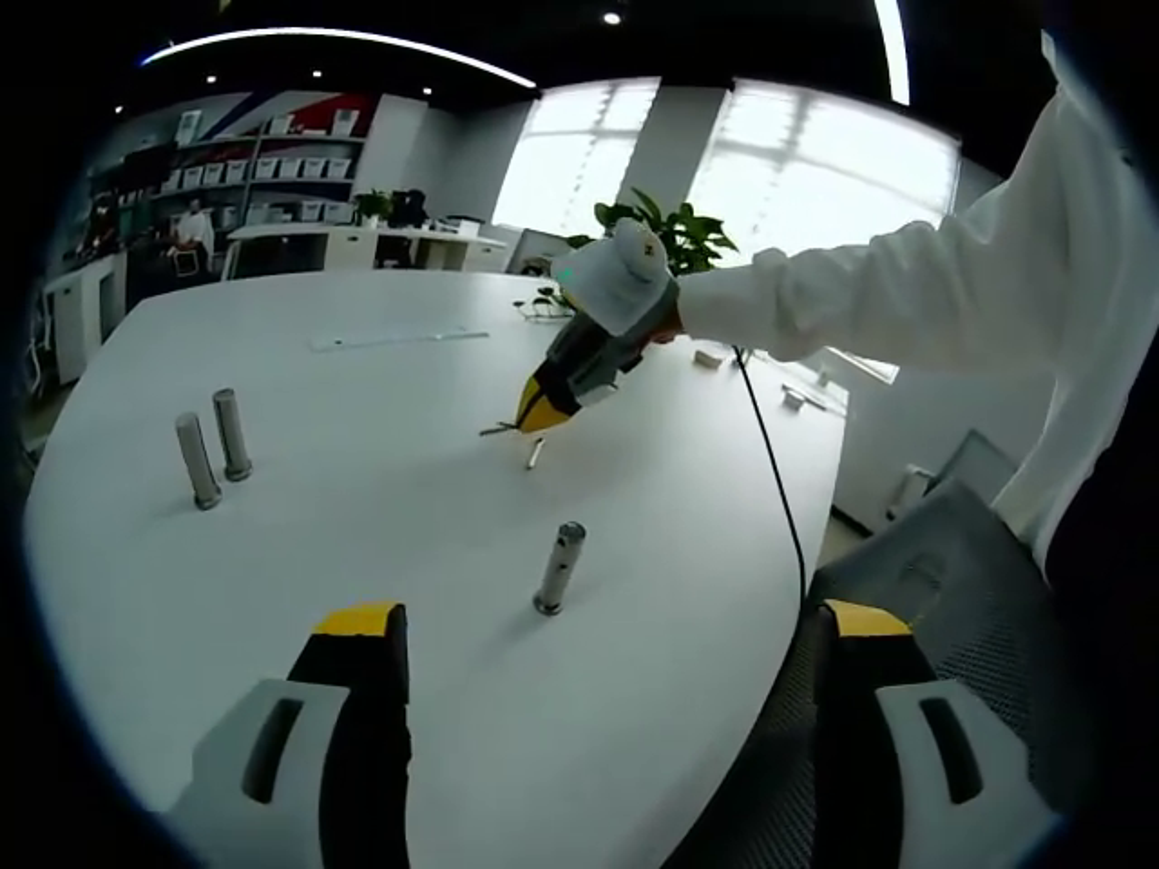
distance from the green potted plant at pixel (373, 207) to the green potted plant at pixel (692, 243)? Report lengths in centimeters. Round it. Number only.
293

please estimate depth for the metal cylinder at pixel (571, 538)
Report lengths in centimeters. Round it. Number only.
18

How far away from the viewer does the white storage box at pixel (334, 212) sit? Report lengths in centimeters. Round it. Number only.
317

